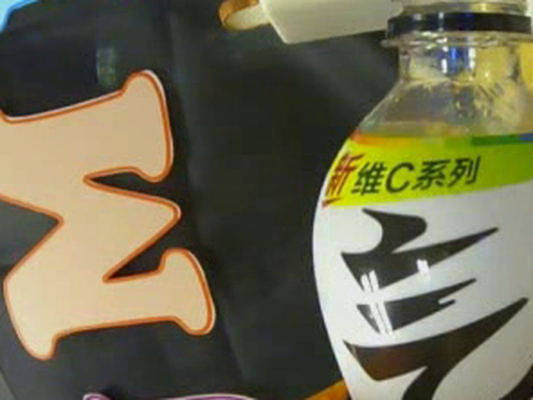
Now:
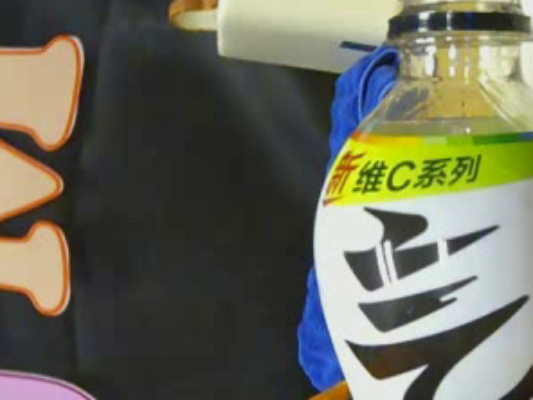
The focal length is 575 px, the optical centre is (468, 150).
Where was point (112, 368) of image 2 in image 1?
[275, 370]
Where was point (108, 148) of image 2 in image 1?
[212, 162]
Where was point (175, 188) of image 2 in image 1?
[289, 182]
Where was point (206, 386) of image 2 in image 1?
hidden
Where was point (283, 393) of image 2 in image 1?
hidden
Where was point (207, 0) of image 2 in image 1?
out of view
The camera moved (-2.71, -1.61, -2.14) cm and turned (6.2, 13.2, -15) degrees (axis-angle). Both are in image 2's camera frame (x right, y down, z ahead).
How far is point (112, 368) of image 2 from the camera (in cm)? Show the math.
In image 1: (275, 370)
Lens distortion: too large to triangulate
Depth by eye ≈ 55.0 cm
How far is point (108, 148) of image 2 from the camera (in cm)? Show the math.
In image 1: (212, 162)
Lens distortion: too large to triangulate
Depth by eye ≈ 58.5 cm
